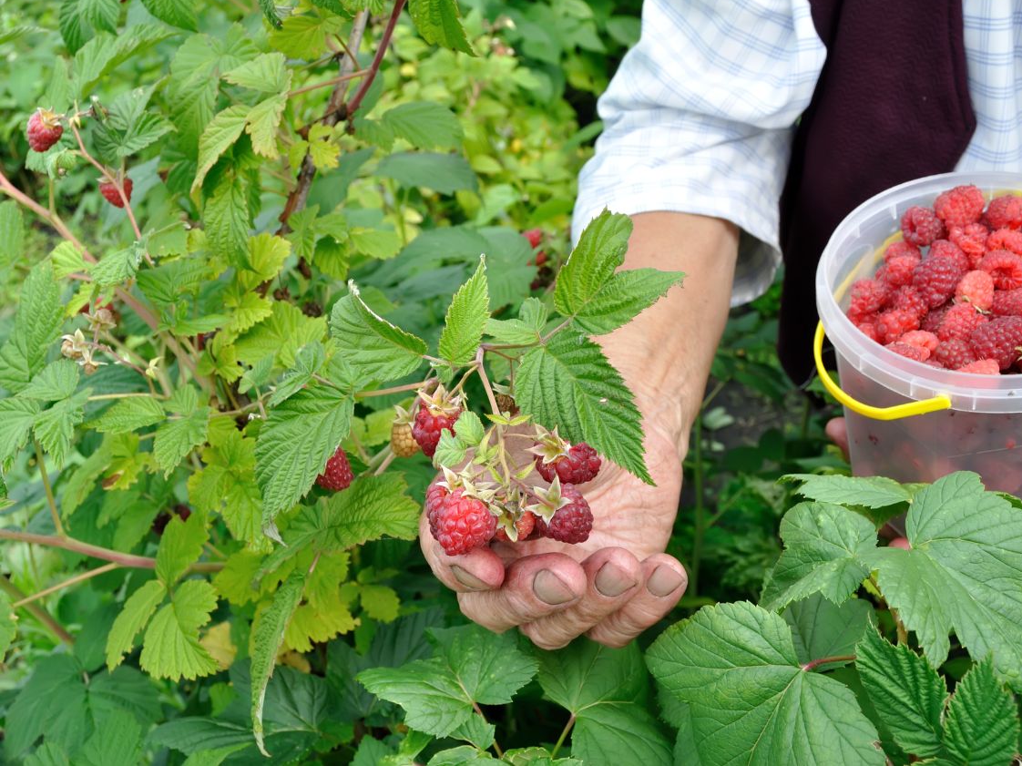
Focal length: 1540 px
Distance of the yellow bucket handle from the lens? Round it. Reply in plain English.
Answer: It's 61 cm away.
